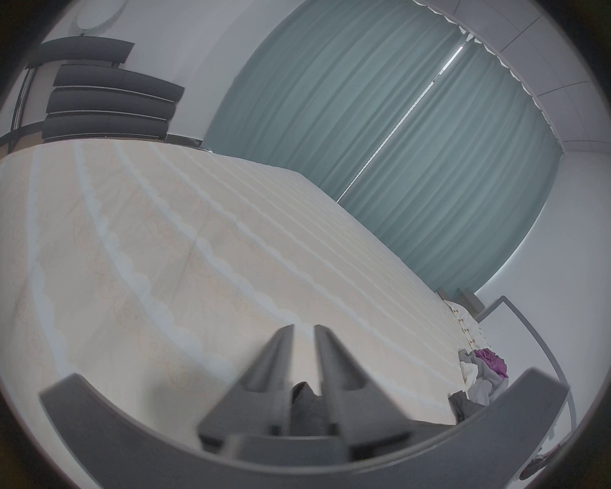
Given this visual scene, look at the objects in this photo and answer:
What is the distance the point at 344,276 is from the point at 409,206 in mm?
1264

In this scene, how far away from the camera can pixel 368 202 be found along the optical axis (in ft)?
4.315

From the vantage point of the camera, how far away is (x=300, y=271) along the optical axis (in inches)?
9.38

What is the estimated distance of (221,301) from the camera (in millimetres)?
131

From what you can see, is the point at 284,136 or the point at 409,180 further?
the point at 284,136

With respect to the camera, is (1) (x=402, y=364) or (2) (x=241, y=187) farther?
(2) (x=241, y=187)

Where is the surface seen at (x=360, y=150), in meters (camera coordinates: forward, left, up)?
(1.201, -0.448, 0.764)

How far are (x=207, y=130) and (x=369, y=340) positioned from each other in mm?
2259

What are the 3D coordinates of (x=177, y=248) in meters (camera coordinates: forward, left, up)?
(0.137, 0.125, -0.004)

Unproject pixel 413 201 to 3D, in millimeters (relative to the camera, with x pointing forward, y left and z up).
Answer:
(1196, -894, 352)

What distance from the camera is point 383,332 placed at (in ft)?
0.800

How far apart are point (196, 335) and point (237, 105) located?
6.710ft

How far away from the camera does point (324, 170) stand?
4.399ft

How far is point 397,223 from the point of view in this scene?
1.295 meters

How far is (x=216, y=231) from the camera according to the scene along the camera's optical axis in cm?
19.0

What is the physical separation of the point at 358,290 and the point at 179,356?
0.945 feet

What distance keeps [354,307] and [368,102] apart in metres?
1.559

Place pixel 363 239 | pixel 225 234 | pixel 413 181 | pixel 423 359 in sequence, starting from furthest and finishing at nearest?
pixel 413 181 → pixel 363 239 → pixel 423 359 → pixel 225 234

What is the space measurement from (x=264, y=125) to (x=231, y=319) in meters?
1.740

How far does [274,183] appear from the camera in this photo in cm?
51.6

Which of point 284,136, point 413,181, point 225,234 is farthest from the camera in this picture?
point 284,136

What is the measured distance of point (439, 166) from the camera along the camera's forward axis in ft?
3.398

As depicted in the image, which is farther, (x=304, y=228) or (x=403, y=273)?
(x=403, y=273)
